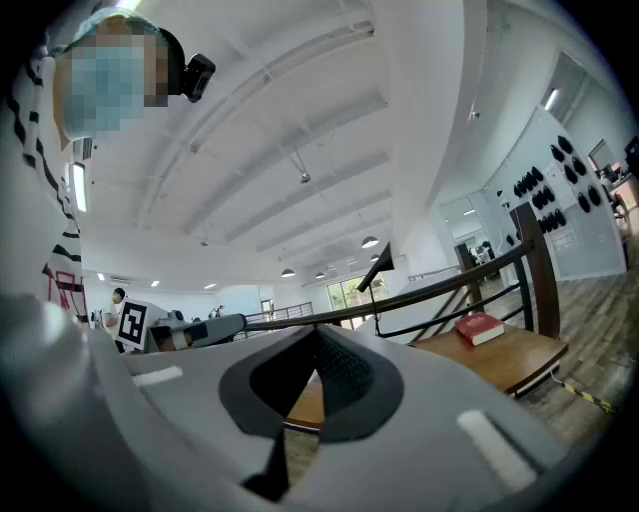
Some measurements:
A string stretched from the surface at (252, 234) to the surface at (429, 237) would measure 5.5 metres.
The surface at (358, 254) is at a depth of 7.2 metres.
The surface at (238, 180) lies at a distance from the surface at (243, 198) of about 0.6 metres.
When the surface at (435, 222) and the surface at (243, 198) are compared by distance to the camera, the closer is the surface at (435, 222).
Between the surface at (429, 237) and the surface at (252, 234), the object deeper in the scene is the surface at (252, 234).
